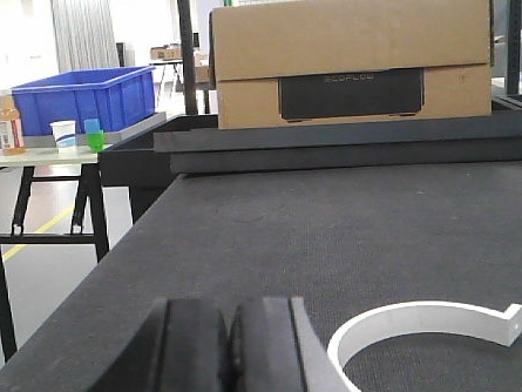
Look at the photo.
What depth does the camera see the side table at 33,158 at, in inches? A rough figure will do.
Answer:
58
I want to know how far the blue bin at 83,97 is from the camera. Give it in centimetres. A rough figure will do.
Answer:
159
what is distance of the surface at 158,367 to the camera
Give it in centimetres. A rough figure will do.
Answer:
9
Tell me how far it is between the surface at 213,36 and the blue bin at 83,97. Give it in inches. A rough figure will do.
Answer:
28
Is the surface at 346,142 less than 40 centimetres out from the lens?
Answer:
No
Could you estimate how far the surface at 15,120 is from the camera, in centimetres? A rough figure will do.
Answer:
150
